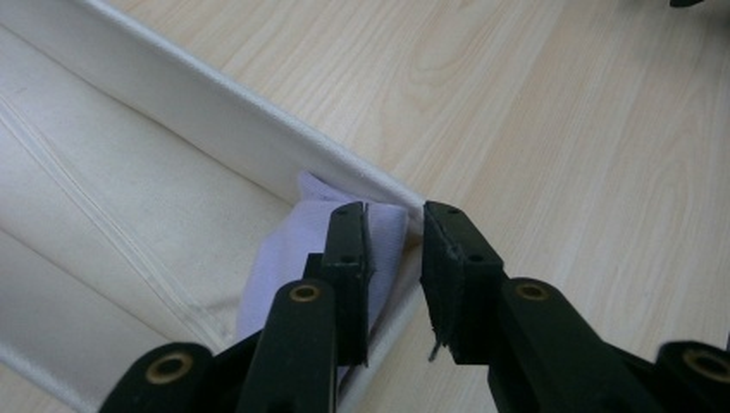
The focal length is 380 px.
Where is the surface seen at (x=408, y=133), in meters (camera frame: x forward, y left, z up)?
(0.246, -0.029, 0.048)

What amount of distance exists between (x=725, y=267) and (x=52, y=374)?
1.174ft

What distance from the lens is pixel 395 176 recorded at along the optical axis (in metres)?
0.236

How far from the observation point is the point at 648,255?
244mm

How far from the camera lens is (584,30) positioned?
0.293m

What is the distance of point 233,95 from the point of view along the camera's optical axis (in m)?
0.132

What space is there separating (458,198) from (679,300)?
0.514 feet

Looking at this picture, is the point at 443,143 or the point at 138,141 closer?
the point at 138,141

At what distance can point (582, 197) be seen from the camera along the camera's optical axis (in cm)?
25.0

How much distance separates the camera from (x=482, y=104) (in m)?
0.260

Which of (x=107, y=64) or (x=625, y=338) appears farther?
(x=625, y=338)

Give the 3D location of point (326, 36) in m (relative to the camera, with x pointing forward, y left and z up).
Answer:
(0.258, 0.027, 0.118)

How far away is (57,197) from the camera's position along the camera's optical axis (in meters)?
0.201

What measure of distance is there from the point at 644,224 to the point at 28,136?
383mm

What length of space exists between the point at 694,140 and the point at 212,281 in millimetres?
347

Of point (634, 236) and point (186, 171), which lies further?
point (634, 236)

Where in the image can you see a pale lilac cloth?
(293,250)

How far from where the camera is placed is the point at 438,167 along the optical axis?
24.1 cm
